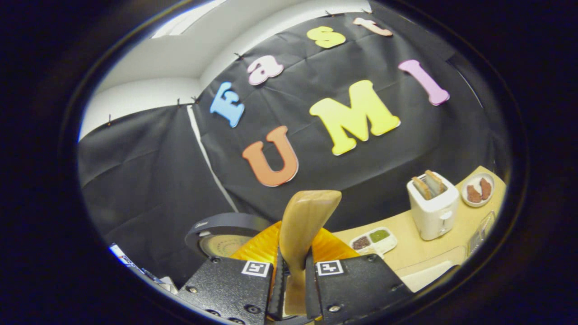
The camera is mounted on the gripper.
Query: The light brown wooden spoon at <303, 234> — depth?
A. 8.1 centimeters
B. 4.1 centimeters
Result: A
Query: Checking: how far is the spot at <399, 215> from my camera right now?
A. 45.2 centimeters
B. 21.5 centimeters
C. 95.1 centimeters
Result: A
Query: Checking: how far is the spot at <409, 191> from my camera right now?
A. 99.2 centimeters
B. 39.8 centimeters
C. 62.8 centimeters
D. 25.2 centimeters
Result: B
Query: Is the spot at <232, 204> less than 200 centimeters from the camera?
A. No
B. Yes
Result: B
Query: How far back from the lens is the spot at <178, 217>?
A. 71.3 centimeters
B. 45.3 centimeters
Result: A
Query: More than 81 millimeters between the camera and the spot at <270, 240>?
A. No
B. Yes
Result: B
